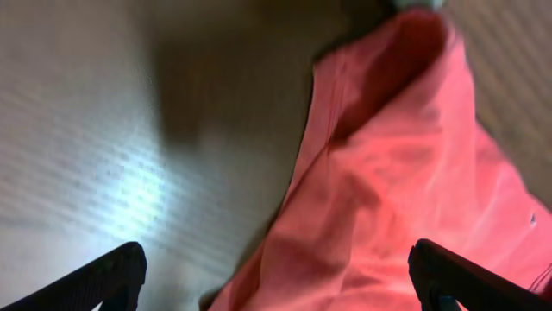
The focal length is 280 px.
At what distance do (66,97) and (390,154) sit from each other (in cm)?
18.0

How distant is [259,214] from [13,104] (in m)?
0.140

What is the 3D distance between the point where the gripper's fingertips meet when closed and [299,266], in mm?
85

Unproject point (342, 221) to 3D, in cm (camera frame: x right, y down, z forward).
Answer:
(4.1, 4.2, 17.8)

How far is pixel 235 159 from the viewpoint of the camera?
0.167 m

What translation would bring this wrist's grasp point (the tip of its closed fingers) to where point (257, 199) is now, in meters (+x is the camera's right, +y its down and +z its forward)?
(-0.012, -0.006, 0.083)

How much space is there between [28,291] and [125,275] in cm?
13.1

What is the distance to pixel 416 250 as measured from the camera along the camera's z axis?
0.300 ft

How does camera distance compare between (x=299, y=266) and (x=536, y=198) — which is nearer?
(x=299, y=266)

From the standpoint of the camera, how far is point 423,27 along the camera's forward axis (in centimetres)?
16.0

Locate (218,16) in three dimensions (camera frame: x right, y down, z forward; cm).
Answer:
(-3.1, -7.2, 14.4)

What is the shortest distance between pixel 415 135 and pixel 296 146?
0.072 metres

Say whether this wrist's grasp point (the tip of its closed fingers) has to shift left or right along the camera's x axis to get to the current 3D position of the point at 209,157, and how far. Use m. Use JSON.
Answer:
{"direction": "left", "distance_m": 0.039}

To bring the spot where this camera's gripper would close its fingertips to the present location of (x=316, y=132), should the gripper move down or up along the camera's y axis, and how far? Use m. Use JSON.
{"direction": "up", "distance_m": 0.048}

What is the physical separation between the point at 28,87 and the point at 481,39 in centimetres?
26.5

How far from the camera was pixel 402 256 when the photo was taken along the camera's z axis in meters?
0.193

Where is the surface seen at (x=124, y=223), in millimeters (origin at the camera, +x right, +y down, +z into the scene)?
(-89, 39, 162)

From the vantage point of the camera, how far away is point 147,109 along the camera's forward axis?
0.486 feet

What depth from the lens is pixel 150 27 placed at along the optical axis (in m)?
0.138

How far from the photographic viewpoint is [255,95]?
160 mm

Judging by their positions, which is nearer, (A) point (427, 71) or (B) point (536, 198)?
(A) point (427, 71)

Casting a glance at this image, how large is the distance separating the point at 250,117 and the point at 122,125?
6.9cm

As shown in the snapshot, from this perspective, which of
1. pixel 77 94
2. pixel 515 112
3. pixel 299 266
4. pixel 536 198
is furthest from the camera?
pixel 536 198

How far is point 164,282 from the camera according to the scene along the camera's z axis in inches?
7.01

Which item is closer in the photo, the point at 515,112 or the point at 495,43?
the point at 495,43

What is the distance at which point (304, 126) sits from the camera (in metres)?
0.172

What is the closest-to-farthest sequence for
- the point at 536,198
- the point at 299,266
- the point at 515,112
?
1. the point at 299,266
2. the point at 515,112
3. the point at 536,198
